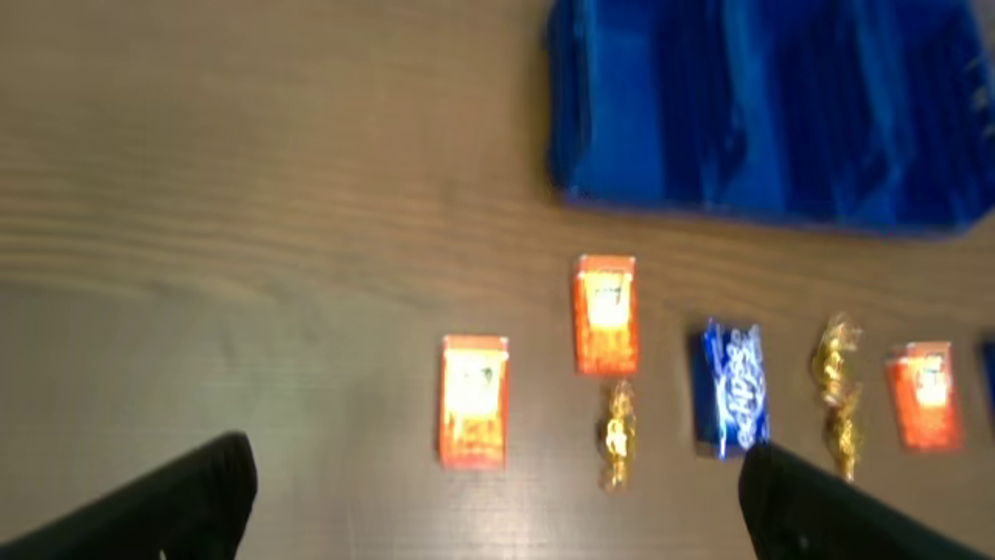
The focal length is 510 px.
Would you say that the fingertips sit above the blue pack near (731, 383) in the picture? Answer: No.
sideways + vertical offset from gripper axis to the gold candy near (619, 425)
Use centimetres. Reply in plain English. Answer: The in-plane displacement from the gripper axis to the gold candy near (619, 425) amounts to 7.1 cm right and 14.3 cm down.
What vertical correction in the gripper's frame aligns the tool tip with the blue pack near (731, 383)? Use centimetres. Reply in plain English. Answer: The gripper's vertical error to the blue pack near (731, 383), expressed in its own frame, is 12.0 cm down.
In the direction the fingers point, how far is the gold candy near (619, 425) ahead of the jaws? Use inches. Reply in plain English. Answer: Moving straight along its axis, the tool tip reaches the level of the gold candy near (619, 425) after 6.7 in.
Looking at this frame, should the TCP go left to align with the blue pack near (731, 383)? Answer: no
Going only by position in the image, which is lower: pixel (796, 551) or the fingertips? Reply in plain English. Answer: Pixel (796, 551) is lower in the image.
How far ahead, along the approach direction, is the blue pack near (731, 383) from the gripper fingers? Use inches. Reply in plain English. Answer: The approach-axis offset between the TCP and the blue pack near (731, 383) is 7.4 in.
